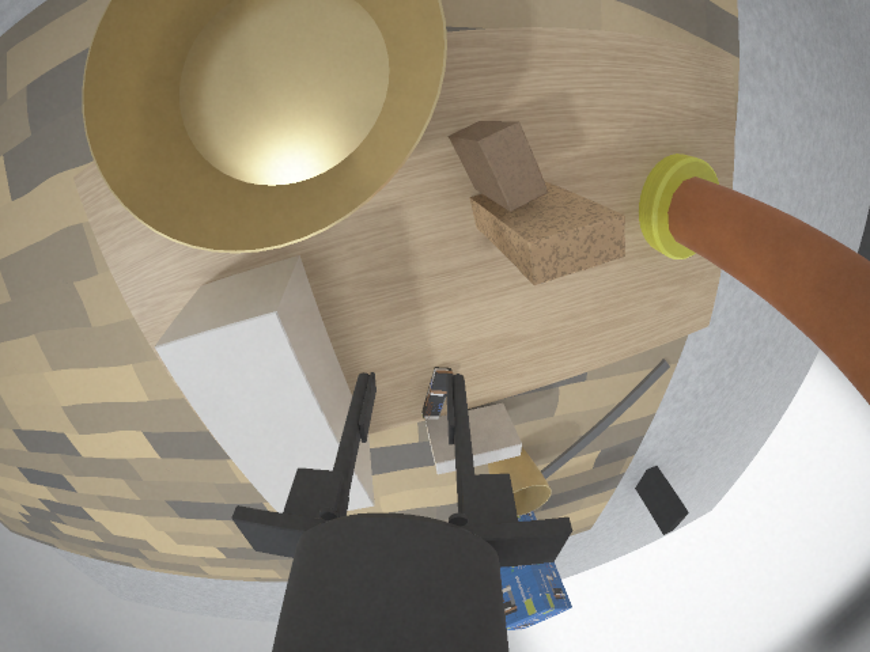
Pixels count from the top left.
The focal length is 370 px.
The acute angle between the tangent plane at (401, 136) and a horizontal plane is 79°.
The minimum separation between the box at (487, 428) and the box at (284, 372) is 5.3 cm.
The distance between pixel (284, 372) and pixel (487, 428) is 18.9 cm.
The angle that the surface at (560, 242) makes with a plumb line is 89°.
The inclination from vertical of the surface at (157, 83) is 15°.
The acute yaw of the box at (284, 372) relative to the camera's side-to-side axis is 81°.
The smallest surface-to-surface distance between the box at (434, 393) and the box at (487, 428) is 0.5 cm.
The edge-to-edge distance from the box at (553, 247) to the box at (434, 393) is 11.6 cm.
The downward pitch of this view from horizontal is 57°.
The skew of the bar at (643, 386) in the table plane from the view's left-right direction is 50°.
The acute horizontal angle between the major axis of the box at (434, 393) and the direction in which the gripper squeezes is 77°.
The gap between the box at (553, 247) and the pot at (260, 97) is 5.8 cm.
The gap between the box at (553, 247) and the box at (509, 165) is 0.4 cm.
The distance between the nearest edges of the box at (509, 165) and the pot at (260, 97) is 2.7 cm.
